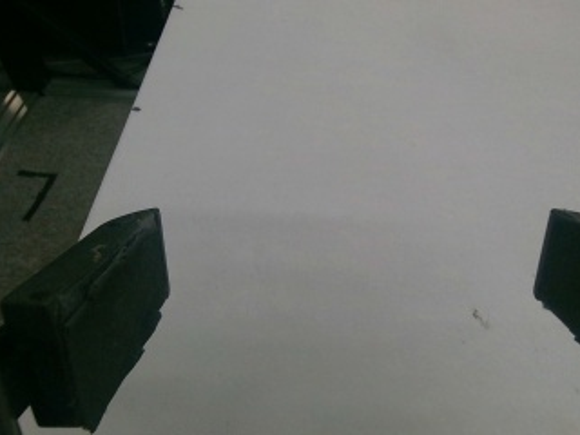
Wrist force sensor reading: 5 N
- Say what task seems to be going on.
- No clear task; the gripper is open over an empty surface
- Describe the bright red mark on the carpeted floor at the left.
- The mark is black, not red
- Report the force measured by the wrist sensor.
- 5 N
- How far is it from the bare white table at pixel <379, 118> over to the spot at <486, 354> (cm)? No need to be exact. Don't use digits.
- fourteen centimetres
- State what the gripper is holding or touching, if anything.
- The gripper isn't holding anything.
